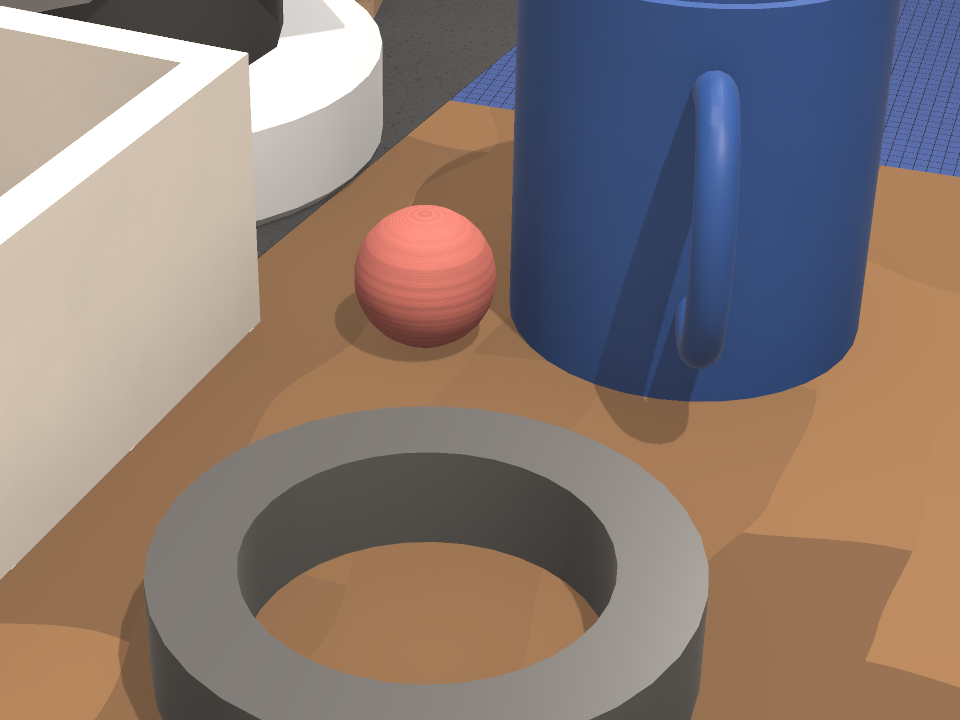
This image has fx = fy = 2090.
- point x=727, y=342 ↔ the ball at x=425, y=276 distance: 7 centimetres
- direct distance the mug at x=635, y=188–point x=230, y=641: 15 centimetres
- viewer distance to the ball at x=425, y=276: 51 centimetres
